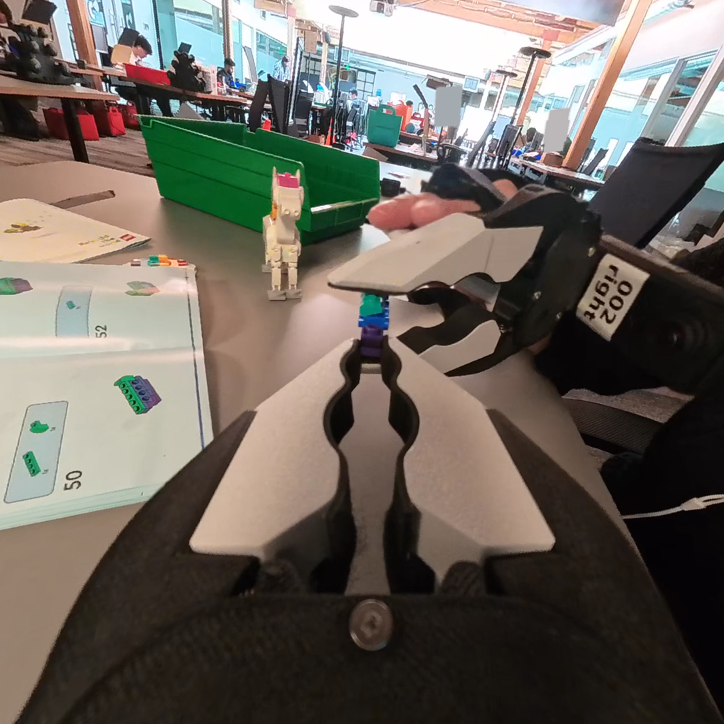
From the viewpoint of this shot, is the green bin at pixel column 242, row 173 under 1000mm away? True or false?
True.
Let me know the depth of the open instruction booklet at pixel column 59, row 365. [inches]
8.8in from the camera.
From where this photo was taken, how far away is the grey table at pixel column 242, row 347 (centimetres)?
Its depth is about 29.4cm.
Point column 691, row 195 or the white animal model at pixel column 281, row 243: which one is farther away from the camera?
Point column 691, row 195, it's more distant.
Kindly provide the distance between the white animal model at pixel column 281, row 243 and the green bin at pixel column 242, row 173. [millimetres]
It's about 197mm.
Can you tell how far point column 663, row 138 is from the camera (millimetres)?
Point column 663, row 138 sits about 4883mm away.
